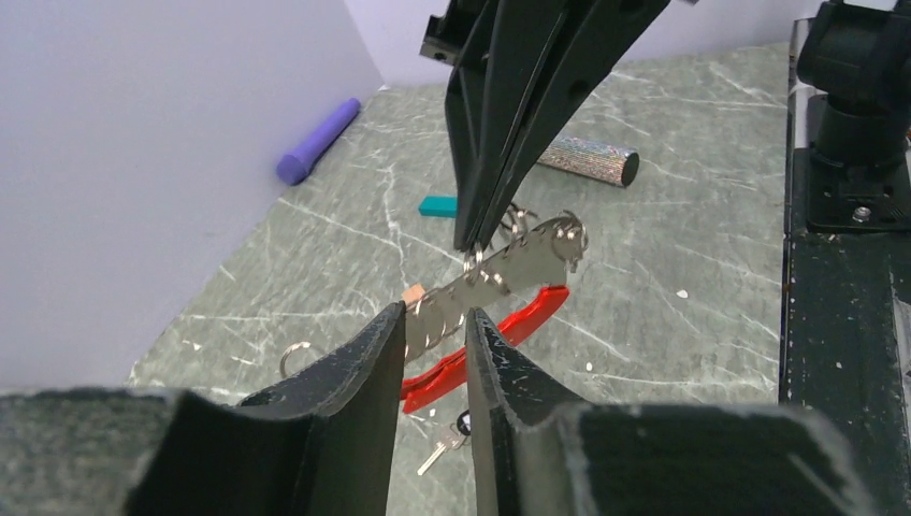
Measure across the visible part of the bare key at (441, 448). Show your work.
Real size: about 4.7 cm
Endpoints: (417, 473), (458, 432)
Apparent size = sqrt((458 - 417)^2 + (473 - 432)^2) = 58 px
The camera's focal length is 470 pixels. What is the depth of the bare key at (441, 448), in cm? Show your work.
Depth = focal length * real size / apparent size = 470 * 4.7 / 58 = 38.1 cm
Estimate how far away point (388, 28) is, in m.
0.875
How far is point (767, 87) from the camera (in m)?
0.550
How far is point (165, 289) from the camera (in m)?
0.647
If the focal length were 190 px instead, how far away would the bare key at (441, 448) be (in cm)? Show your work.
Depth = focal length * real size / apparent size = 190 * 4.7 / 58 = 15.4 cm
